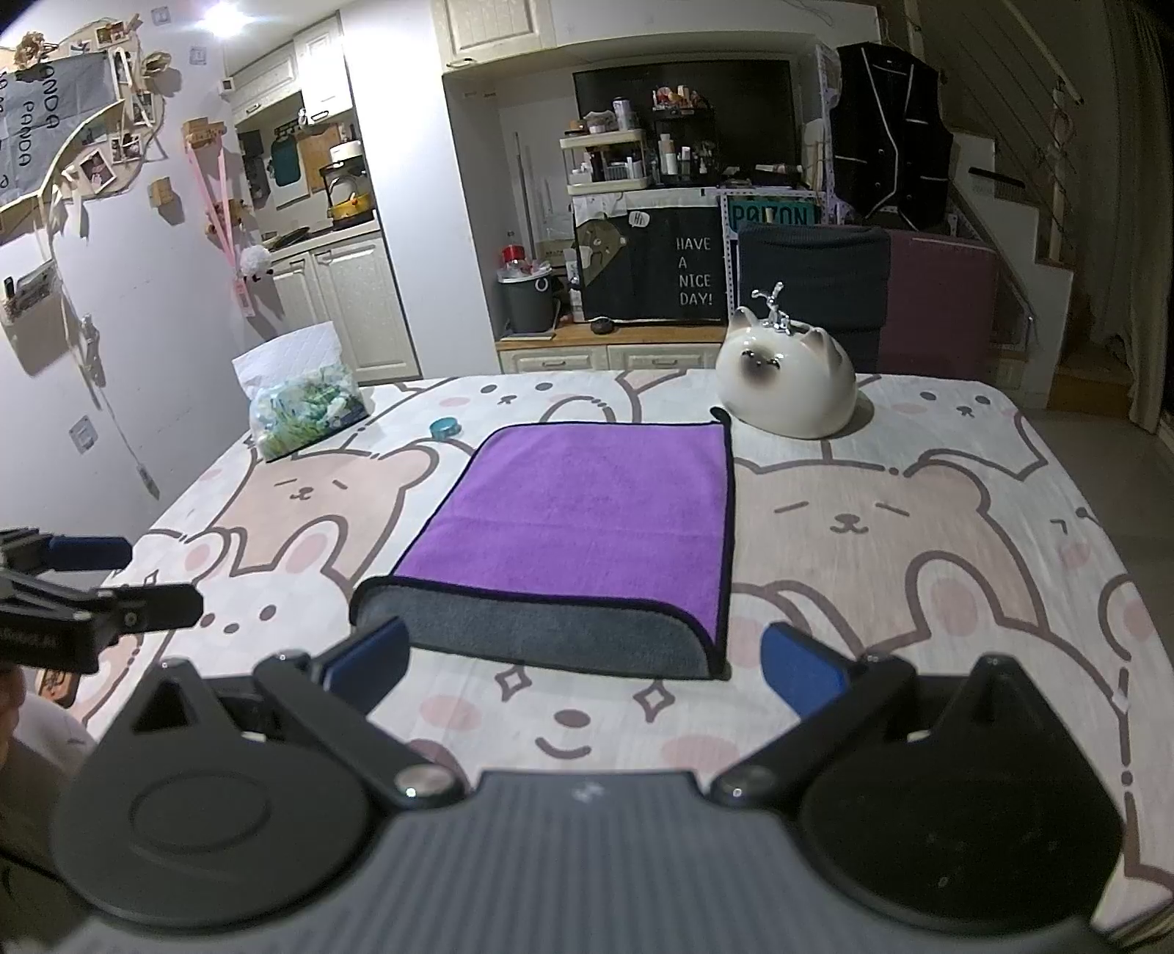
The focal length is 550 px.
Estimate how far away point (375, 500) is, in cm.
59.1
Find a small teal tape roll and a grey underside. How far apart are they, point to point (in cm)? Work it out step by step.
Small teal tape roll: at (442, 428), depth: about 69.2 cm
Grey underside: at (613, 641), depth: about 37.0 cm
Difference in the image plane: about 28.2 cm
Depth difference = 69.2 - 37.0 = 32.2 cm
Total distance = sqrt(difference in the image plane^2 + depth difference^2) = sqrt(28.2^2 + 32.2^2) = 42.8 cm
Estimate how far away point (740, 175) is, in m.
2.021
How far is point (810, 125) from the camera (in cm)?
168.7
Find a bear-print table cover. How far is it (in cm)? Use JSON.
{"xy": [931, 534], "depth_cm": 42.7}
